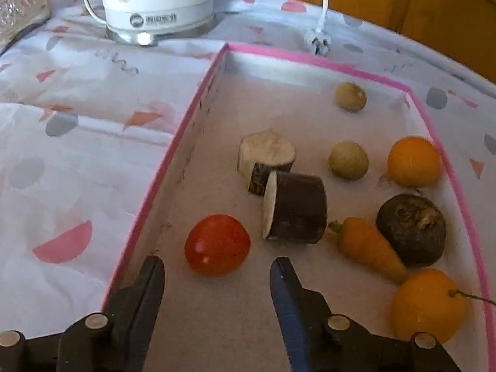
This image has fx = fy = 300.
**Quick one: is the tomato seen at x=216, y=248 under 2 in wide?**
yes

